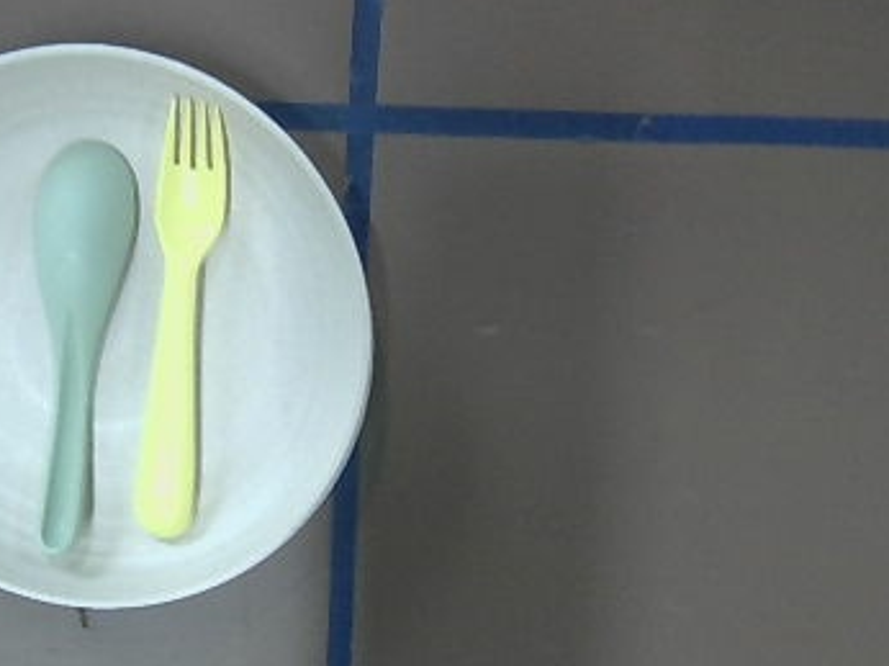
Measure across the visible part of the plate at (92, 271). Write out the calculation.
Real span ≈ 19.9 cm
Endpoints: (92, 45), (92, 605)
Span in the image = 605 - 45 = 560 px
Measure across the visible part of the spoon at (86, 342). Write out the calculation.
Real span ≈ 13.9 cm
Endpoints: (86, 140), (86, 518)
Span in the image = 518 - 140 = 378 px
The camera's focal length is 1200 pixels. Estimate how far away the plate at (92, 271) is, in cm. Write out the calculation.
Distance from the camera = focal length · real span / span in the image = 1200 · 19.9 / 560 = 42.6 cm
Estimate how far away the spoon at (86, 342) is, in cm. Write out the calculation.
Distance from the camera = focal length · real span / span in the image = 1200 · 13.9 / 378 = 44.1 cm
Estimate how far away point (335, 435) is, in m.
0.434
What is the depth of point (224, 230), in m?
0.430
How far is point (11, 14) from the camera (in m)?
0.419
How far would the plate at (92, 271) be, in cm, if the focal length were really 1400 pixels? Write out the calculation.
Distance from the camera = focal length · real span / span in the image = 1400 · 19.9 / 560 = 49.7 cm
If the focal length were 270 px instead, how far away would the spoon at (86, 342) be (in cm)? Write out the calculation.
Distance from the camera = focal length · real span / span in the image = 270 · 13.9 / 378 = 9.9 cm
